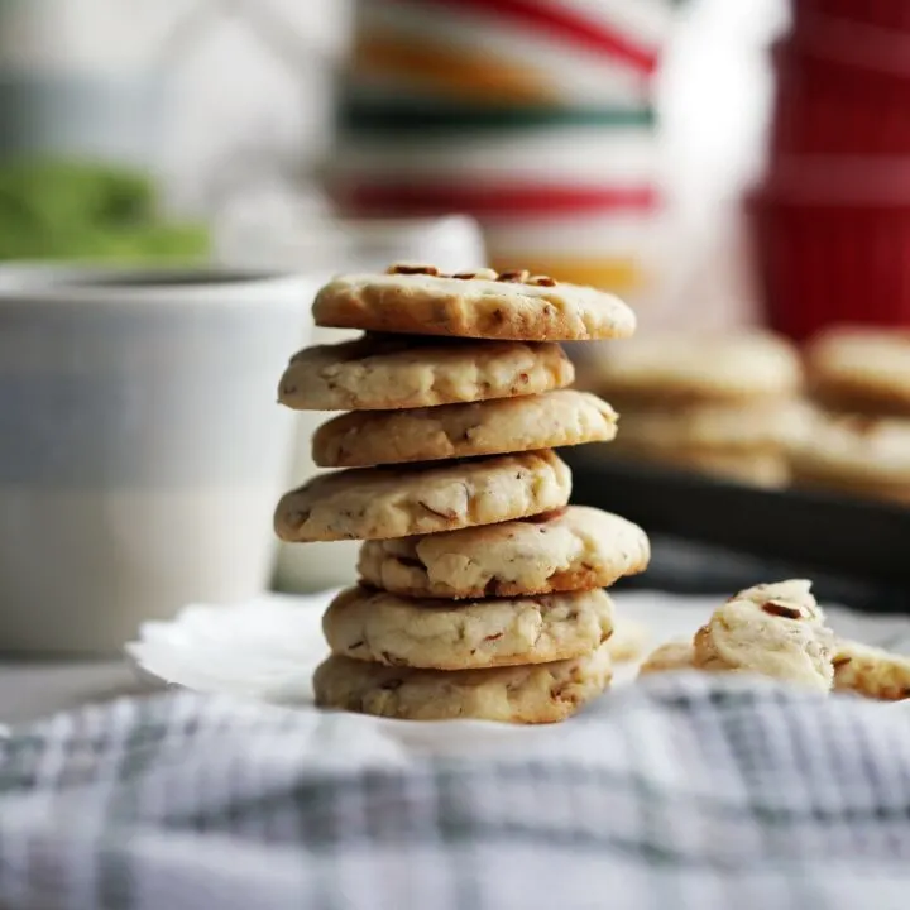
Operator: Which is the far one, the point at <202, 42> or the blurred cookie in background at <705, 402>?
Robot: The point at <202, 42>.
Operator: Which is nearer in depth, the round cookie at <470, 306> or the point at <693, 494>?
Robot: The round cookie at <470, 306>.
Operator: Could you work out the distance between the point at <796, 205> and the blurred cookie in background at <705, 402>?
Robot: 15.7 centimeters.
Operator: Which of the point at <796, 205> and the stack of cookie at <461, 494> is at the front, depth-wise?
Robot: The stack of cookie at <461, 494>.
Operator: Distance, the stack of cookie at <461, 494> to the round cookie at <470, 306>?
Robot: 3.4 centimeters.
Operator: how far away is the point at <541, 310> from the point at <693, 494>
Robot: 14.2 centimeters.
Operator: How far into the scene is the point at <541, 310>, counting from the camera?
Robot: 46.3 centimeters.
